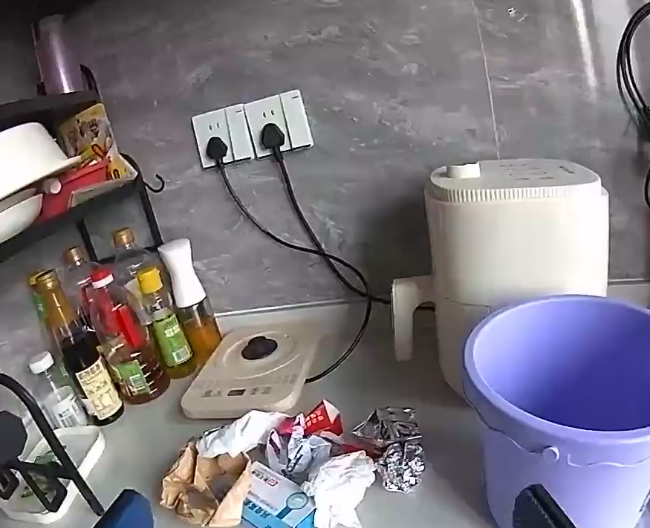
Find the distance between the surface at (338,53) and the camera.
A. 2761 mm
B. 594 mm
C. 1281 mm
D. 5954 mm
B
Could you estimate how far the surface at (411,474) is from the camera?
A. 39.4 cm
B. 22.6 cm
A
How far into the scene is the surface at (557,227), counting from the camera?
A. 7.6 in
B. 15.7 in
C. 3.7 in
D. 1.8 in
B
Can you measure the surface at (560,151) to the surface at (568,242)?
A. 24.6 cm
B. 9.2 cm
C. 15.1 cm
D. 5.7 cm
A
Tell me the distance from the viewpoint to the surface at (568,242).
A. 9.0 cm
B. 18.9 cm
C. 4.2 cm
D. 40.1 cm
D
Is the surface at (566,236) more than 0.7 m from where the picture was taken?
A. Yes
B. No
B
